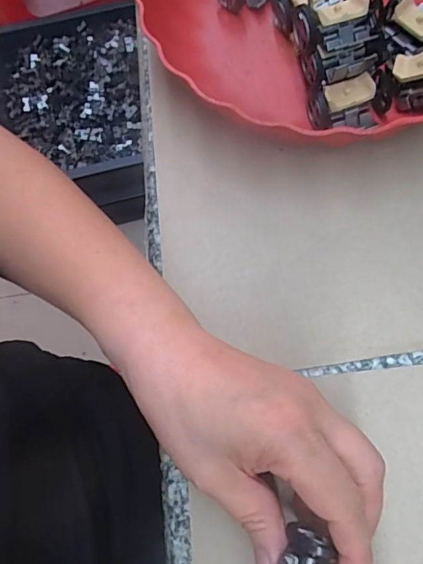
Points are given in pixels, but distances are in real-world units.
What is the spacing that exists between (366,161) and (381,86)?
0.167 feet

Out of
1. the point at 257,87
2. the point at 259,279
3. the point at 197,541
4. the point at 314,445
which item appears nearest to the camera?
the point at 314,445

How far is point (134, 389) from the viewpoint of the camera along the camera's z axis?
0.736 ft

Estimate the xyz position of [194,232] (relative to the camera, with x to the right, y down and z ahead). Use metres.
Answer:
(-0.010, -0.031, 0.296)

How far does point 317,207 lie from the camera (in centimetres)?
29.1

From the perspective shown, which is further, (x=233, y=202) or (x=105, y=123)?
(x=105, y=123)

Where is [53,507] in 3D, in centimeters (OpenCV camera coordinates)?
(-8.8, 12.7, 28.7)

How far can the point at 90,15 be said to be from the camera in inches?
44.09

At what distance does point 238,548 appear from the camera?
24.6 centimetres

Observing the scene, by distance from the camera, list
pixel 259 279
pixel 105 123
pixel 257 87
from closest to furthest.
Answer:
pixel 259 279
pixel 257 87
pixel 105 123

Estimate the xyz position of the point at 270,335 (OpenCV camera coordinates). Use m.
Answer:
(0.034, 0.030, 0.274)

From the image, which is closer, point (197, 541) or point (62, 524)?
point (197, 541)

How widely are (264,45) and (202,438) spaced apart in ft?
0.894

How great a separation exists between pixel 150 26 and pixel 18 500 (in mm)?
279

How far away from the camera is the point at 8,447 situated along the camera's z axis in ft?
0.812

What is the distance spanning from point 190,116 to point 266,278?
0.127m

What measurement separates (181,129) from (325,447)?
223mm

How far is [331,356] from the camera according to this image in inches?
10.46

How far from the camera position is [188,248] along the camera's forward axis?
292 mm

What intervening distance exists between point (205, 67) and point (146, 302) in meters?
0.189

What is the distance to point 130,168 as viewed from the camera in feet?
3.093

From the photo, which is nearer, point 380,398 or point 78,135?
point 380,398

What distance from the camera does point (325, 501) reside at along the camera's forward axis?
187 millimetres
